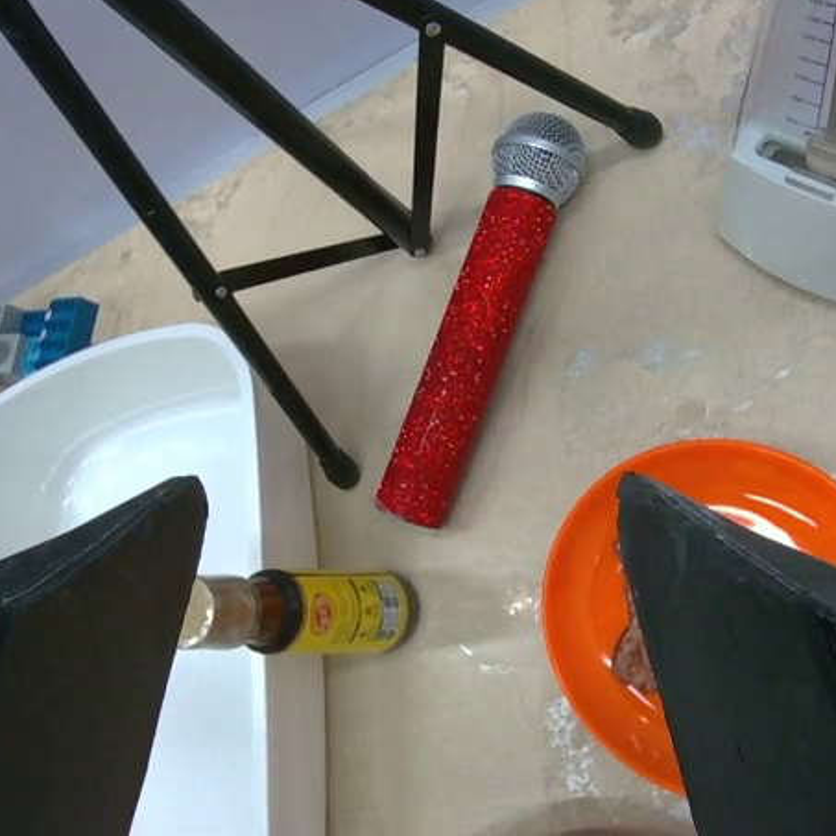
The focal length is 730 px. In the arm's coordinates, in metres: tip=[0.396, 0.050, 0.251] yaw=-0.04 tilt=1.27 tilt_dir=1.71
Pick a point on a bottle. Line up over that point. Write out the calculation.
Bottle: pixel (274, 613)
Spot straight below the gripper: (657, 588)
Gap right in the picture ≈ -0.128 m
Gap up in the picture ≈ -0.015 m
Picture right, in the arm's axes = (cos(yaw), sin(yaw)) = (cos(-0.04), sin(-0.04)) = (0.999, -0.040)
Picture up, in the arm's axes = (-sin(yaw), cos(yaw)) = (0.040, 0.999)
Move = gap right × picture right + gap up × picture up = -0.128 × (0.999, -0.040) + (-0.015) × (0.040, 0.999) = (-0.128, -0.010) m
New position = tip + move = (0.396, 0.050) + (-0.128, -0.010) = (0.268, 0.040) m
Length of the move = √((-0.128)² + (-0.010)²) = 0.128 m
Lined up before the move (within 0.02 m)? 0.128 ≥ 0.02, so no
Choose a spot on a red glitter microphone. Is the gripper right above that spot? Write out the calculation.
Red glitter microphone: pixel (539, 161)
Spot straight below the gripper: (657, 588)
Gap right in the picture ≈ -0.024 m
Gap up in the picture ≈ 0.210 m
Picture right, in the arm's axes = (cos(yaw), sin(yaw)) = (cos(-0.04), sin(-0.04)) = (0.999, -0.040)
Picture up, in the arm's axes = (-sin(yaw), cos(yaw)) = (0.040, 0.999)
Move = gap right × picture right + gap up × picture up = -0.024 × (0.999, -0.040) + 0.210 × (0.040, 0.999) = (-0.016, 0.211) m
New position = tip + move = (0.396, 0.050) + (-0.016, 0.211) = (0.380, 0.261) m
Length of the move = √((-0.016)² + 0.211²) = 0.212 m
Lined up (within 0.02 m)? 0.212 ≥ 0.02, so no
